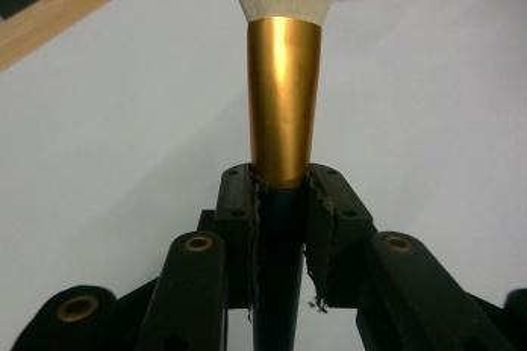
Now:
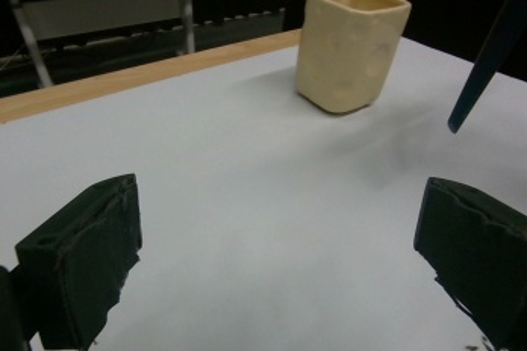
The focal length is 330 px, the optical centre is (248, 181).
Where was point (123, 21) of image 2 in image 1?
out of view
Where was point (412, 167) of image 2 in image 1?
[447, 48]
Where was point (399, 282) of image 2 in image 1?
[451, 189]
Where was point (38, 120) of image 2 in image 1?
[7, 79]
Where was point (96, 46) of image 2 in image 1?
out of view
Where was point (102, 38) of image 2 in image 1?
out of view
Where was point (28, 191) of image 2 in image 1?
[37, 172]
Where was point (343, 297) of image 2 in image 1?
[399, 218]
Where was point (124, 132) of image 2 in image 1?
[112, 73]
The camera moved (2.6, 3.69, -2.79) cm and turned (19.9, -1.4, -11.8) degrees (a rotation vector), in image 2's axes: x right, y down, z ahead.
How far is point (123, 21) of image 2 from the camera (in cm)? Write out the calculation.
In image 1: out of view, so can't triangulate
Depth by eye ≈ 157.9 cm
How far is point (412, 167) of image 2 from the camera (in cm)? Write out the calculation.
In image 1: (447, 48)
Lens distortion: small
With the camera's turn undone = (447, 48) rotated by (-19.9, 1.4, 11.8) degrees = (458, 209)
Shift in x = 458 - 412 = 46 px
Pixels from centre = 458 - 248 = 210 px
Depth = (focal length × move right - pixels from centre × move ahead) / shift = (330 × 2.6 - 210 × (-2.79)) / 46 = (858 - (-585.9)) / 46 = 1443.9 / 46 = 31.4 cm
